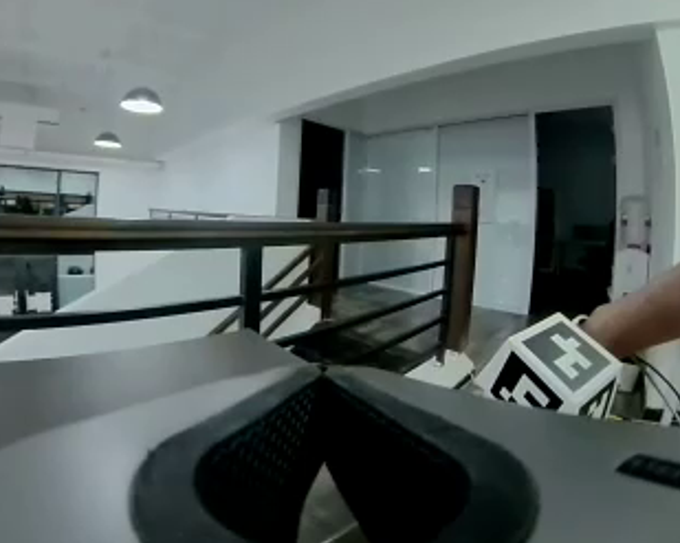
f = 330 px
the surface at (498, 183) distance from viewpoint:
12.5 feet
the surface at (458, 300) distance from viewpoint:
7.1 feet
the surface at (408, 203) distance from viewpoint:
15.6 feet
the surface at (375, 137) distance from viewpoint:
16.4 feet
